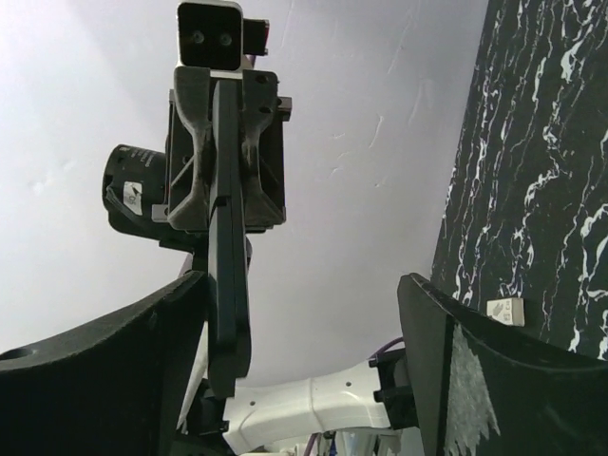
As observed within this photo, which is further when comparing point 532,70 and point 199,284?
point 532,70

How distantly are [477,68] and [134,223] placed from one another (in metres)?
0.60

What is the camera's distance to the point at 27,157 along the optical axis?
28.29 inches

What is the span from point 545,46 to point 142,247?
2.286 feet

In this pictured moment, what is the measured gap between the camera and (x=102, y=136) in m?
0.71

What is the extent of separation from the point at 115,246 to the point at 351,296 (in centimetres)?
44.2

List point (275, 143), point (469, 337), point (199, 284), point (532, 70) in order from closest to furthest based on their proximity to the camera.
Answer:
point (469, 337) < point (199, 284) < point (275, 143) < point (532, 70)

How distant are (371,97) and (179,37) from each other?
0.49m

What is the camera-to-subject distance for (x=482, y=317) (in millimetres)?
97

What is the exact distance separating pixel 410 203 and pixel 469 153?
0.14 m

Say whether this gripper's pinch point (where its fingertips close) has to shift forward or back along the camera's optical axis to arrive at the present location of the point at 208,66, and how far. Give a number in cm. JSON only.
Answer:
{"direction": "forward", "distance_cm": 13.5}

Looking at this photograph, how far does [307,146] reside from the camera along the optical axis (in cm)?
72.6

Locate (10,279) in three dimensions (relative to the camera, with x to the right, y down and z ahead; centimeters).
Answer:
(-53.0, 9.4, 76.2)

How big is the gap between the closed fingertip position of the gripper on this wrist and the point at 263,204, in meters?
0.07

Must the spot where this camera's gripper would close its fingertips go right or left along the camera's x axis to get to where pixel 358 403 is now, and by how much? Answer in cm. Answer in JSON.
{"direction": "right", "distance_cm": 6.3}

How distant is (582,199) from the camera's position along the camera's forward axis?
1.285 feet

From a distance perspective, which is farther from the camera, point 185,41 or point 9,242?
point 9,242

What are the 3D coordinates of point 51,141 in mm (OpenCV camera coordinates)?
(-427, -147, 714)

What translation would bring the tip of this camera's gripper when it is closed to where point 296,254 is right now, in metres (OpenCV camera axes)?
(-0.012, 0.029, 0.616)

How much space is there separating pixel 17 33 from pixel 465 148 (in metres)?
0.75

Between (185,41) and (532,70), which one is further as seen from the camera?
(532,70)

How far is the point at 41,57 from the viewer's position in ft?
2.25

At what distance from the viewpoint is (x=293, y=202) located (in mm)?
745

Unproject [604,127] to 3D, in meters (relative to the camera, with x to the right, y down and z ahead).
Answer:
(0.286, -0.095, 0.377)

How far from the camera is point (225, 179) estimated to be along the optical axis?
0.530 ft

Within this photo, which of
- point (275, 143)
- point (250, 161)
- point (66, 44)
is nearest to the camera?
point (250, 161)

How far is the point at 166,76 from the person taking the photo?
69.7 centimetres
